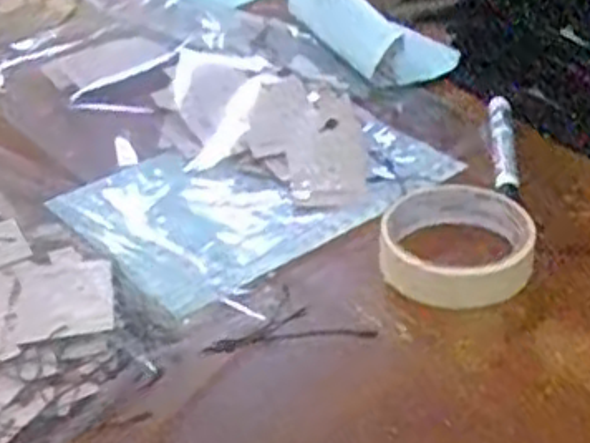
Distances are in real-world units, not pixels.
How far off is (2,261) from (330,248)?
199 millimetres

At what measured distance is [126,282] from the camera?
21.30 inches

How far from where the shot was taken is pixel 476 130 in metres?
0.67

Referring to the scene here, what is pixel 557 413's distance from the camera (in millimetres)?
465

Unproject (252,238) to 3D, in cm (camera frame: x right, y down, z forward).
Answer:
(-2.6, 1.0, 59.1)

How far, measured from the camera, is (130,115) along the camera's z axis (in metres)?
0.71

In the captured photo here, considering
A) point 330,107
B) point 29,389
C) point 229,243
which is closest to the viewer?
point 29,389

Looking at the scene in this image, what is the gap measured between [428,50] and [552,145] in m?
0.12

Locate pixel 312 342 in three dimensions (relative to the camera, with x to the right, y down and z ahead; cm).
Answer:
(0.9, 6.5, 52.4)

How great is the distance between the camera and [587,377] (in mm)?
486

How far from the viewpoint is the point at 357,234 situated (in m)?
0.58

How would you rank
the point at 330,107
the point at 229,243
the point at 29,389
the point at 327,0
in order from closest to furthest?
the point at 29,389 → the point at 229,243 → the point at 330,107 → the point at 327,0

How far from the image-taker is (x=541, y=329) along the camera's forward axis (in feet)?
1.69

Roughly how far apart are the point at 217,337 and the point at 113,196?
162 millimetres

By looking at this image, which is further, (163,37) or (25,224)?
(163,37)

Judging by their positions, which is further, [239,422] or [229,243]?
[229,243]

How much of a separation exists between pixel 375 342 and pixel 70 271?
18.0cm

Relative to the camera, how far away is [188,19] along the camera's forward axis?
82.3 cm

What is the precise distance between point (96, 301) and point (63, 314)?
0.02m

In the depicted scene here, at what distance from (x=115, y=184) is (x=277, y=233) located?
12.7cm

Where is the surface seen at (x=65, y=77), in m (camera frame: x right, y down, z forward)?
(-0.182, -0.114, 0.764)

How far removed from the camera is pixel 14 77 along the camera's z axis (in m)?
0.75

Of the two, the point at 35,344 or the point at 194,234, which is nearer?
the point at 35,344
